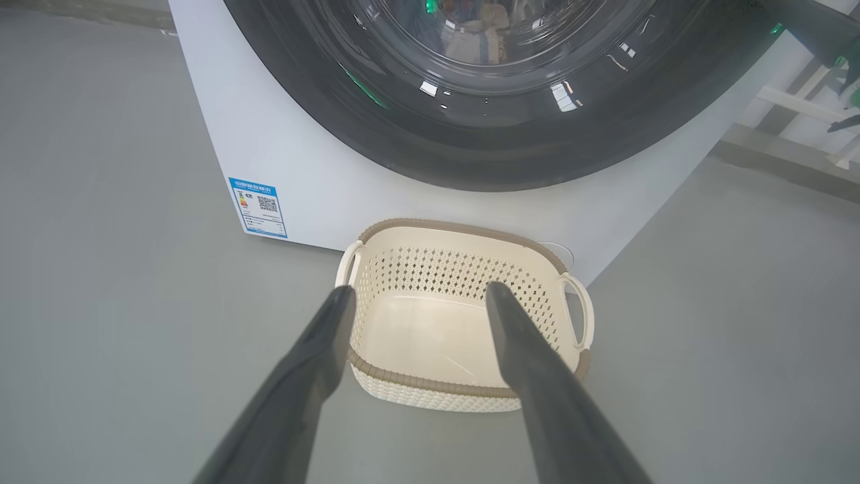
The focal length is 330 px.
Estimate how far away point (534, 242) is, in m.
0.456
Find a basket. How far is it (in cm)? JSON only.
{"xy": [419, 264], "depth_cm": 48.8}
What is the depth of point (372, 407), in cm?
40.0
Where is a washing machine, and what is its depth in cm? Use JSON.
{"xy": [518, 116], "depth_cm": 31.7}
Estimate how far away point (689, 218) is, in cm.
81.2
